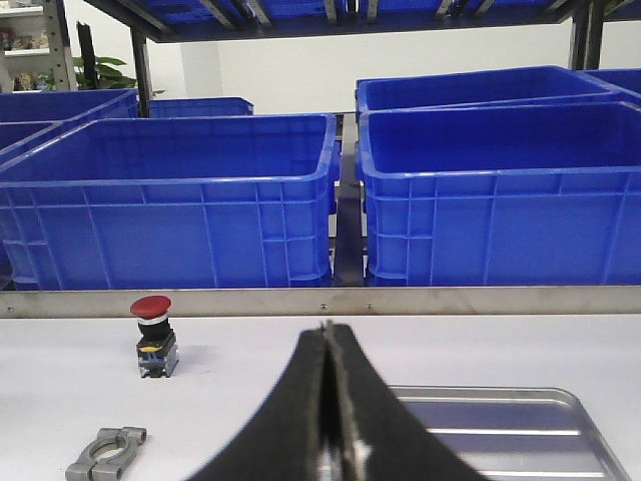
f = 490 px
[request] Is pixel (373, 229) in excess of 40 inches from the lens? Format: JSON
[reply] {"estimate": false}
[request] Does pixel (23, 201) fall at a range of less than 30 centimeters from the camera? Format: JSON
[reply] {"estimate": false}
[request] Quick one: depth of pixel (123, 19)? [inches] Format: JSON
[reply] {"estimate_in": 79.8}
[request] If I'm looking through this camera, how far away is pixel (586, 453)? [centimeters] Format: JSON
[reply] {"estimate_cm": 37.3}
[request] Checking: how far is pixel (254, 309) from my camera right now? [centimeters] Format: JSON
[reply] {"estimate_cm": 61.7}
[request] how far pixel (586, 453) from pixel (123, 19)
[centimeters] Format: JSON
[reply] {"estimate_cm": 218.0}
